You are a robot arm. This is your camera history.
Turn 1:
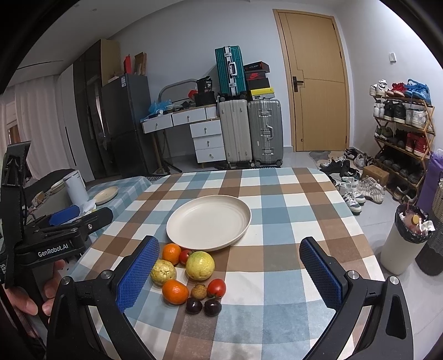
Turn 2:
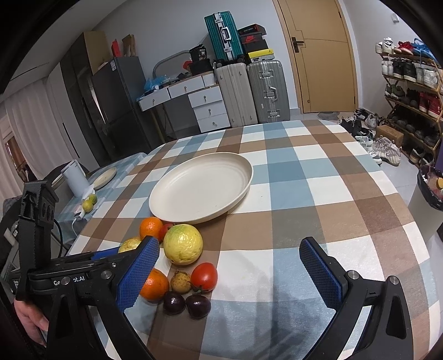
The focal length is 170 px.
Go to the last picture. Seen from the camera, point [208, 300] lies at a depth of 5.8 inches.
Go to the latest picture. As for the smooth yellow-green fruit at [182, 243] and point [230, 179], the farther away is point [230, 179].
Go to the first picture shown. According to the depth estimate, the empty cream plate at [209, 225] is 15.5 inches from the camera.
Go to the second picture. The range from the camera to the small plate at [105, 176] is 31.5 inches.
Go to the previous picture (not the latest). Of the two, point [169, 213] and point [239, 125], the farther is point [239, 125].
